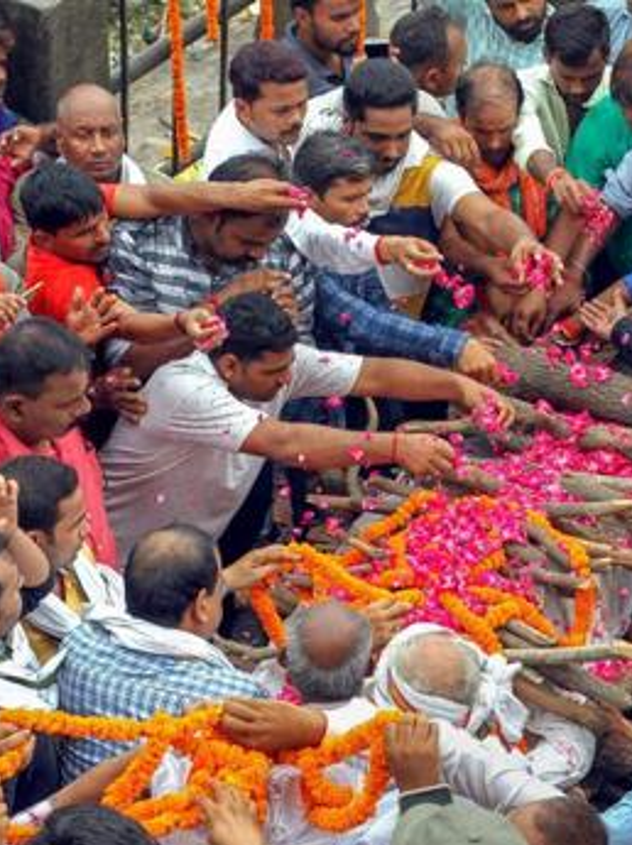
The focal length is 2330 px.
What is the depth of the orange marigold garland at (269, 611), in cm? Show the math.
Edges: (257, 584), (279, 649)
Actual size ≈ 19.7 cm
Size in pixels = √((279 - 257)² + (649 - 584)²) = 69 px
Depth = focal length × actual size / size in pixels = 2330 × 19.7 / 69 = 665.2 cm
